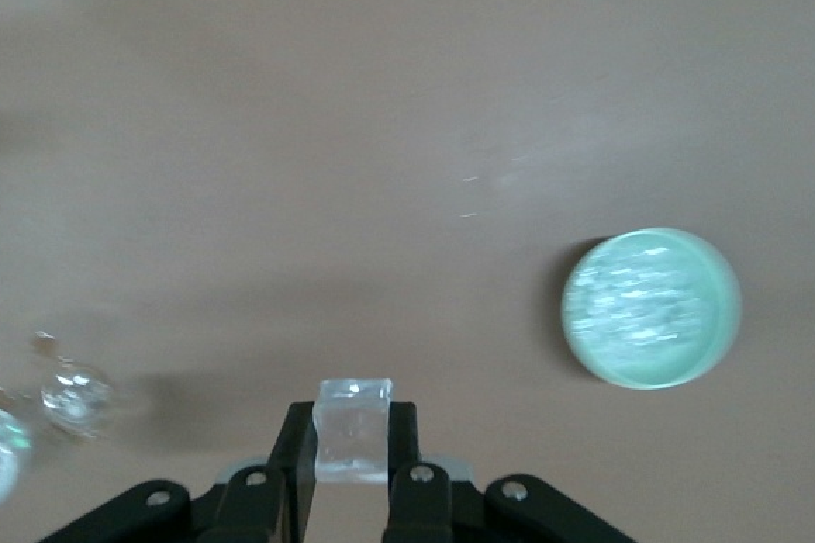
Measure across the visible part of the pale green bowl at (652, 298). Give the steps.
Physical size ≈ 13.7 cm
Edges: (651, 228), (651, 388)
Size in the image = 388 − 228 = 160 px
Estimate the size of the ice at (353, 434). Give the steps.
Physical size ≈ 2.6 cm
Edges: (353, 380), (353, 481)
Size in the image = 481 − 380 = 101 px
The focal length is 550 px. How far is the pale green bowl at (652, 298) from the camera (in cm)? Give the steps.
Distance = focal length × physical size ÷ size in the image = 550 × 13.7 ÷ 160 = 47.1 cm
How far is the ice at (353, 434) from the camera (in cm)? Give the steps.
Distance = focal length × physical size ÷ size in the image = 550 × 2.6 ÷ 101 = 14.2 cm
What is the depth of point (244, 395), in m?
0.530
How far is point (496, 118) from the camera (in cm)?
50.8
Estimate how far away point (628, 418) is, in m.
0.509
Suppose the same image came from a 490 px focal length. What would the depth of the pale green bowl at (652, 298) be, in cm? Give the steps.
Distance = focal length × physical size ÷ size in the image = 490 × 13.7 ÷ 160 = 42.0 cm
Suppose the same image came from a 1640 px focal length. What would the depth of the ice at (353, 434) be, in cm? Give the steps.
Distance = focal length × physical size ÷ size in the image = 1640 × 2.6 ÷ 101 = 42.2 cm
